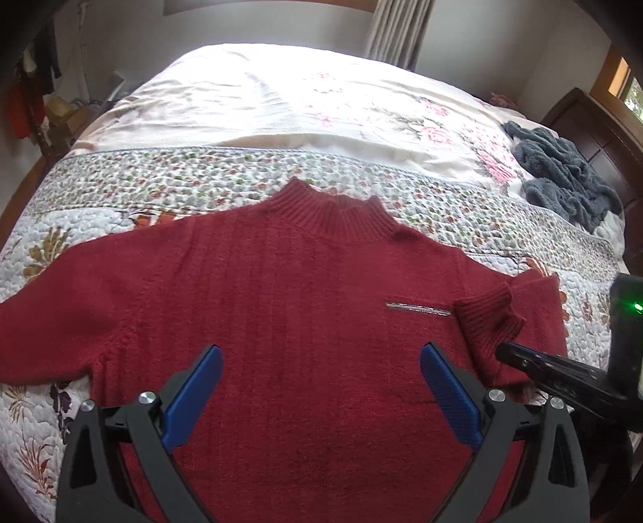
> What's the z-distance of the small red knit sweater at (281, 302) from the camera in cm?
23
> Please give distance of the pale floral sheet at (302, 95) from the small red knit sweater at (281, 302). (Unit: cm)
54
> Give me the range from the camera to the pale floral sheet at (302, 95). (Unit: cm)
52
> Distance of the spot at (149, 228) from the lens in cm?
24
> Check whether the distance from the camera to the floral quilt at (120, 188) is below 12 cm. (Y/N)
N.
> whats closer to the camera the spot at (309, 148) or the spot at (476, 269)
spot at (476, 269)
